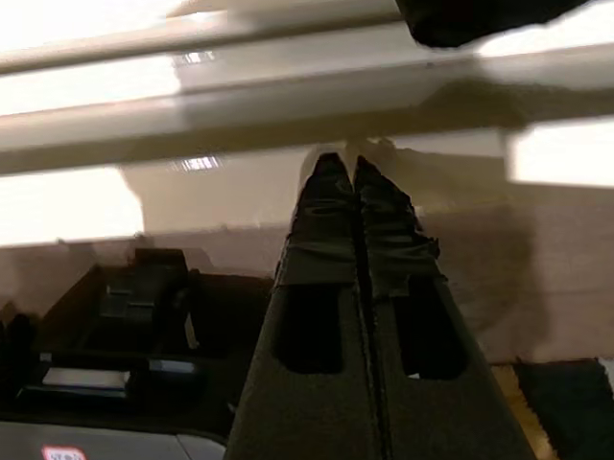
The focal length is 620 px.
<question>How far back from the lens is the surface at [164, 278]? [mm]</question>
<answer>589 mm</answer>
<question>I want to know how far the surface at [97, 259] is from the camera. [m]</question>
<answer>0.665 m</answer>
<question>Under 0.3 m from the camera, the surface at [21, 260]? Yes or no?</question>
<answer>no</answer>
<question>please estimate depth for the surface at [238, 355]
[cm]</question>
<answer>52.3 cm</answer>
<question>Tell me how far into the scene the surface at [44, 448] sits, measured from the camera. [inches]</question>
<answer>17.8 in</answer>
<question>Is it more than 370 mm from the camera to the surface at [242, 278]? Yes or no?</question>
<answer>yes</answer>
